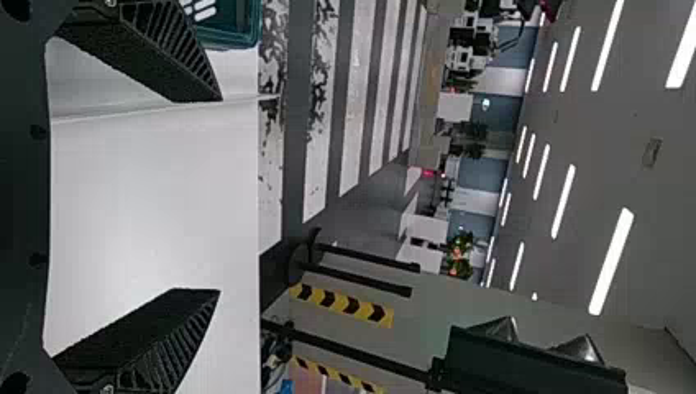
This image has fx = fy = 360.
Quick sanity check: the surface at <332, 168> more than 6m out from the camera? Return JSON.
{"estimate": false}

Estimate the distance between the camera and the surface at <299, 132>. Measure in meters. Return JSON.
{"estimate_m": 2.41}

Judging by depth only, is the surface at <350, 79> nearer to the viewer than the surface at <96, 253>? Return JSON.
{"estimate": false}

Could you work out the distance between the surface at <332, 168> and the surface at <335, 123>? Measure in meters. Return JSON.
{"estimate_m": 0.39}

